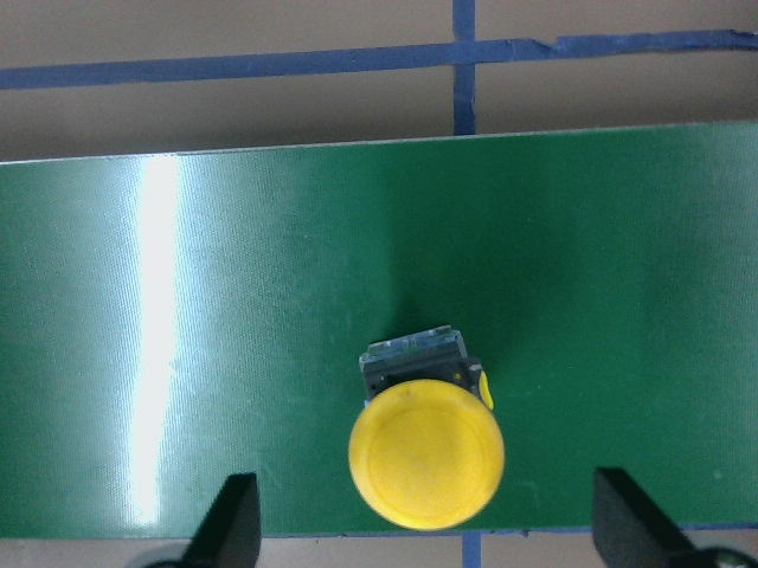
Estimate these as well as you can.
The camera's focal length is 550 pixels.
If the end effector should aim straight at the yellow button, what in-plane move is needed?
right 0.001 m / up 0.014 m
